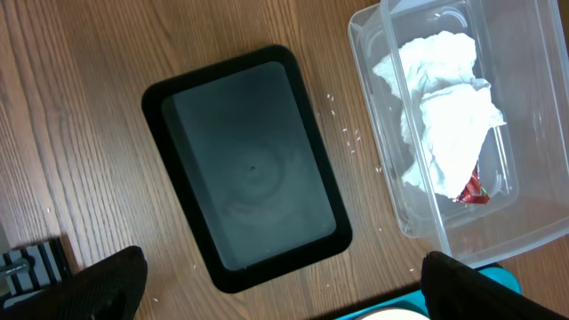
The estimated depth of the spot at 488,137 from the camera is 41 cm.
The estimated depth of the spot at 229,252 from the camera is 40 cm.
The estimated depth of the spot at 466,132 from the camera is 35 cm.
The estimated depth of the spot at 136,196 from the camera is 37 cm.
The estimated depth of the spot at 280,124 from the camera is 38 cm.
